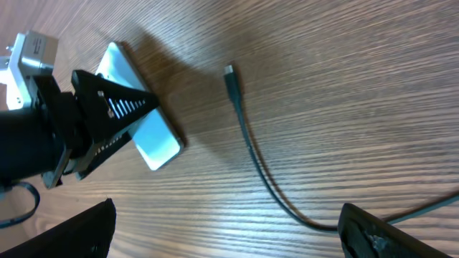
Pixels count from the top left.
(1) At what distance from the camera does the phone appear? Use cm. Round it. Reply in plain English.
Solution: It's 27 centimeters away.
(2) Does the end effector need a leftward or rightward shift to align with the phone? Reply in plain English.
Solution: Confirmed: left.
